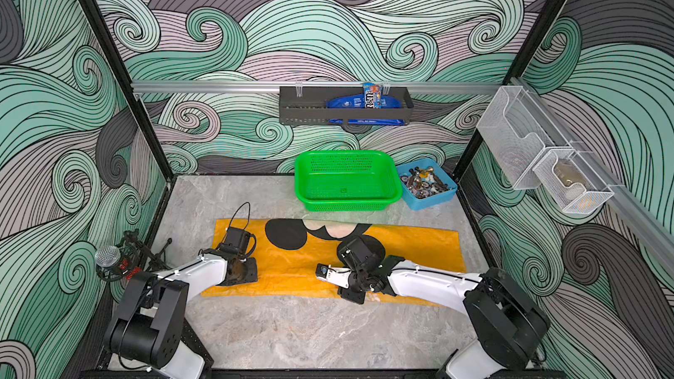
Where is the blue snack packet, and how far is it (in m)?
(372, 96), 0.915 m
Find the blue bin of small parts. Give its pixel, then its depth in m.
(425, 183), 1.199 m
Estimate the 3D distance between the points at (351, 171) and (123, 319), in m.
0.95
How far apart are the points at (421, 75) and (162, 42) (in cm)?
79.1
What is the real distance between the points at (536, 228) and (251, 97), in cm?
95.6
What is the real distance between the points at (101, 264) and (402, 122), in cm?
87.8
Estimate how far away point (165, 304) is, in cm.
46.1
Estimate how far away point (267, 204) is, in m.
1.14
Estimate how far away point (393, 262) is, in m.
0.66
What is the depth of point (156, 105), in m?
1.04
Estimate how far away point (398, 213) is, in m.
1.11
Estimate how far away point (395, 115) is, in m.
0.92
